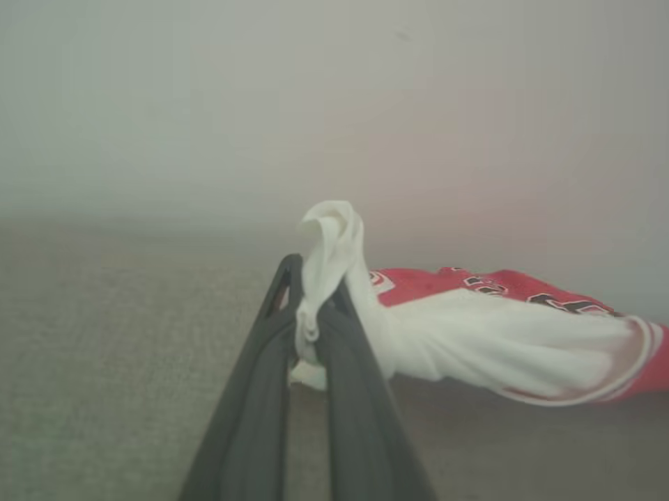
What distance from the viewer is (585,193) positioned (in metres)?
0.39

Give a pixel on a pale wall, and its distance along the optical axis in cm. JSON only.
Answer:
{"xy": [157, 104], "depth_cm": 34.2}

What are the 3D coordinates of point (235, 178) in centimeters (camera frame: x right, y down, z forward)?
(-11.4, -8.4, 39.0)

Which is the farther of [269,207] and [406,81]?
[269,207]

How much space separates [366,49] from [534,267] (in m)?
0.34

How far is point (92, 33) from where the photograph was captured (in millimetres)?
303

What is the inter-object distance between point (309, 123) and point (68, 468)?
1.052 feet

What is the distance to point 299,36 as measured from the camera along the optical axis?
0.30 m

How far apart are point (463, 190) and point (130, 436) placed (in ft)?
1.22

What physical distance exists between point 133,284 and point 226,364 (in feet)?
0.29

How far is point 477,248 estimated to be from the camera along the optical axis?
0.44 metres

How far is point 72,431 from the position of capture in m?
0.14

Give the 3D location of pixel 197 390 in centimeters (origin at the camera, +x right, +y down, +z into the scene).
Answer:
(-7.0, 7.2, 17.5)

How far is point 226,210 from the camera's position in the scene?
414 millimetres

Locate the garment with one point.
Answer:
[505, 334]

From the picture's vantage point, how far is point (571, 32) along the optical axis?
0.978 feet

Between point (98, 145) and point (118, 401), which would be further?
point (98, 145)

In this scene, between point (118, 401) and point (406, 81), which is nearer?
point (118, 401)

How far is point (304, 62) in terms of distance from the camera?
31.7 cm
